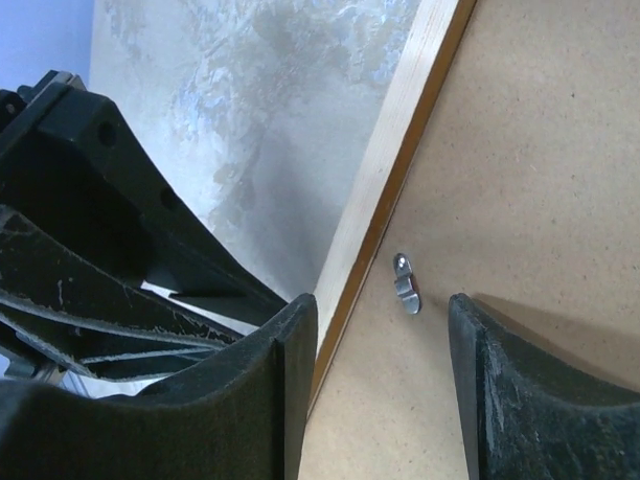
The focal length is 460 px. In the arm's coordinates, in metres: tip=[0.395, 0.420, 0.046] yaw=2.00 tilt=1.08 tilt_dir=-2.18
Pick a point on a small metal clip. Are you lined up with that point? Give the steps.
Small metal clip: at (406, 284)
Going straight down, the gripper lands at: (425, 296)
Gap right in the picture ≈ -0.008 m
Gap up in the picture ≈ 0.004 m
Picture right, in the arm's axes = (cos(yaw), sin(yaw)) = (cos(2.00), sin(2.00)) = (-0.416, 0.909)
Picture up, in the arm's axes = (-sin(yaw), cos(yaw)) = (-0.909, -0.416)
Move = gap right × picture right + gap up × picture up = -0.008 × (-0.416, 0.909) + 0.004 × (-0.909, -0.416) = (0.000, -0.009) m
Target = tip + move = (0.395, 0.420) + (0.000, -0.009) = (0.395, 0.411) m
Length of the move = √(0.000² + (-0.009)²) = 0.009 m
Lined up (within 0.02 m)? 0.009 < 0.02, so yes
